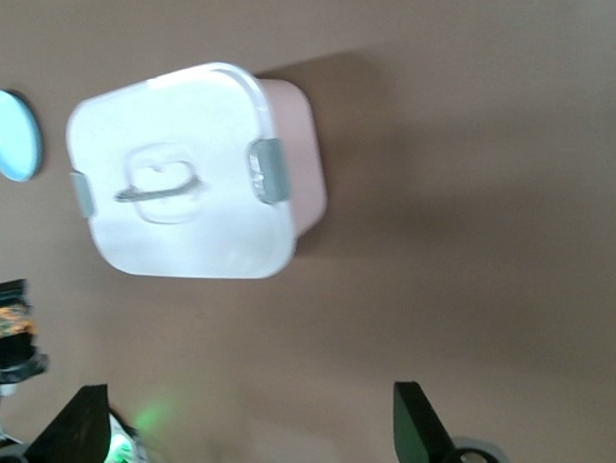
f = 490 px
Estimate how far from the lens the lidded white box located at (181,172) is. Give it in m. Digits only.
0.550
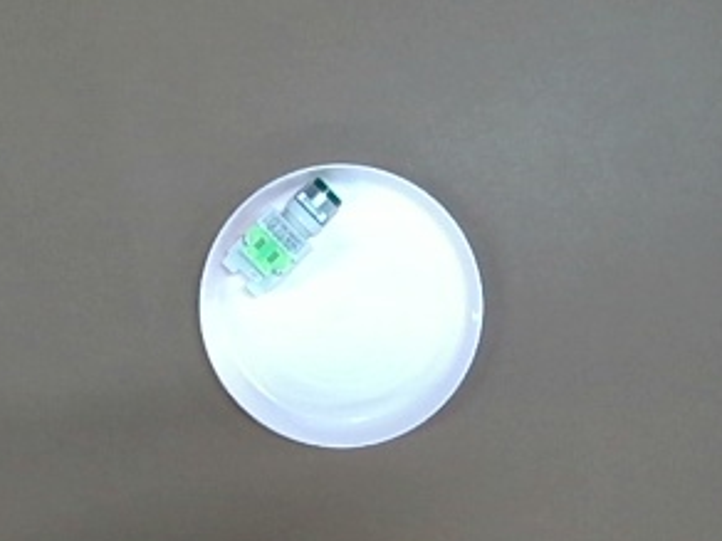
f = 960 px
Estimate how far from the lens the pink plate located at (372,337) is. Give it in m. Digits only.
0.640
